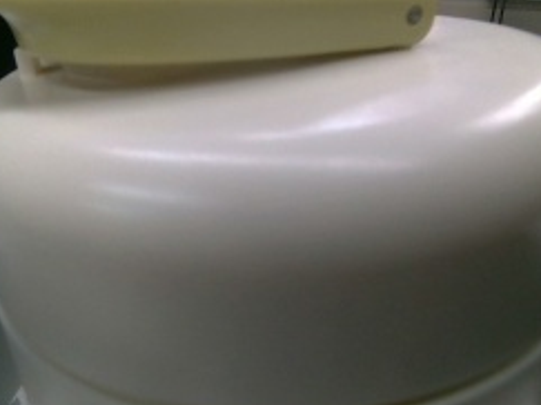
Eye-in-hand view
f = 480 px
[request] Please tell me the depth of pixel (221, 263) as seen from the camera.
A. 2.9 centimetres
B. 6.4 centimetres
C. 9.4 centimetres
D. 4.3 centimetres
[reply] D
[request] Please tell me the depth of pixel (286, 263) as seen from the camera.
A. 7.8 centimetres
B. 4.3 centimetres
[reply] B
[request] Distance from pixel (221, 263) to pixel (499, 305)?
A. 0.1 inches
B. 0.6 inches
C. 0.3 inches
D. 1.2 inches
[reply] D
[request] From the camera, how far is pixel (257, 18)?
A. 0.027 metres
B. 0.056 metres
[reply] B
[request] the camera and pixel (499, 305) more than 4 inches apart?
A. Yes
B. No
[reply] B
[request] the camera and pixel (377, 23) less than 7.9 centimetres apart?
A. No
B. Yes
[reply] B
